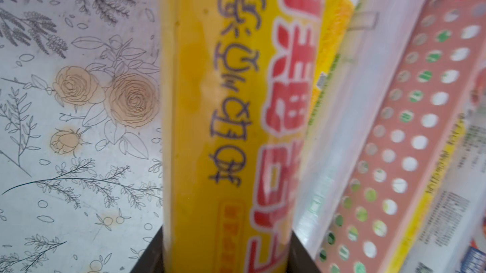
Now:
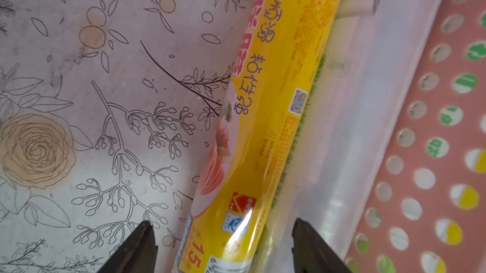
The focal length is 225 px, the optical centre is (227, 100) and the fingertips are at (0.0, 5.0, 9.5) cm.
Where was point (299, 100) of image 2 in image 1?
[321, 80]
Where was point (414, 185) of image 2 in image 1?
[391, 142]
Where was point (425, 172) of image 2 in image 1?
[399, 132]
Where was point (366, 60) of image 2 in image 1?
[366, 58]
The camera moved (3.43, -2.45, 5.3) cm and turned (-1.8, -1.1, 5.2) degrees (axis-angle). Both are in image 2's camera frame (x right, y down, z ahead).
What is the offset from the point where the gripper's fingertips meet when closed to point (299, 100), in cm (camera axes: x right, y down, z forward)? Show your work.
Same point in image 1: (321, 80)
Lens distortion: small
Corrected for the turn = (321, 80) rotated by (1.8, 1.1, -5.2) degrees = (324, 64)
Disparity in y = 64 − 100 = -36 px
Pixels from centre = 64 − 100 = -36 px
Depth = (focal length × move down − pixels from centre × move ahead) ÷ disparity = (225 × (-2.45) − (-36) × 5.3) ÷ (-36) = (-551.25 − (-190.8)) ÷ (-36) = -360.45 ÷ (-36) = 10.0 cm
Right of the camera = (x − centre x) × depth ÷ focal length = (299 − 227) × 10.0 ÷ 225 = 3.2 cm
Down from the camera = (y − centre y) × depth ÷ focal length = (100 − 100) × 10.0 ÷ 225 = 0.0 cm
From the fingertips = (right, down, depth) − fingertips = (3.2, 0.0, 10.0) − (0.0, 5.0, 9.5) = (3.2, -5.0, 0.5) cm
Between the fingers? no
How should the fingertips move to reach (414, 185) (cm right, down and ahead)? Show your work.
Same point in image 1: (391, 142)
Lens distortion: small
Corrected for the turn = (391, 142) rotated by (1.8, 1.1, -5.2) degrees = (400, 120)
Disparity in y = 120 − 185 = -65 px
Pixels from centre = 120 − 100 = 20 px
Depth = (focal length × move down − pixels from centre × move ahead) ÷ disparity = (225 × (-2.45) − 20 × 5.3) ÷ (-65) = (-551.25 − 106) ÷ (-65) = -657.25 ÷ (-65) = 10.1 cm
Right of the camera ≈ 8.4 cm
Down from the camera ≈ 3.6 cm
From the fingertips = (right, down, depth) − fingertips = (8.4, 3.6, 10.1) − (0.0, 5.0, 9.5) = (8.4, -1.4, 0.6) cm
Between the fingers? no
